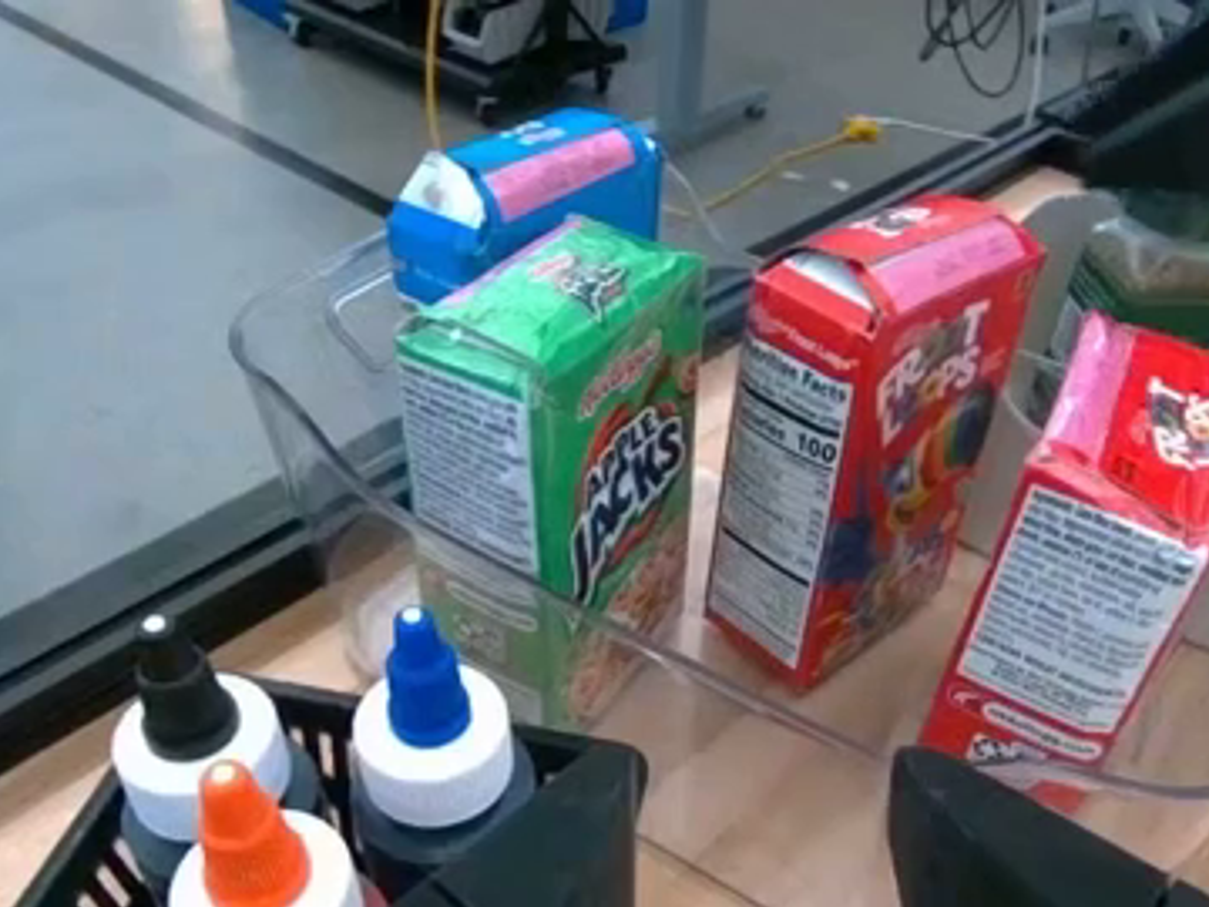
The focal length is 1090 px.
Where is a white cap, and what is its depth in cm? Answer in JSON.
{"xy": [434, 787], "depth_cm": 18.6}
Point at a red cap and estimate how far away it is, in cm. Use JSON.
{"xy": [246, 838], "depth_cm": 15.5}
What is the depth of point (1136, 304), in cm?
37.0
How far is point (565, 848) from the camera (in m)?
0.082
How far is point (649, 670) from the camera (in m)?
0.235
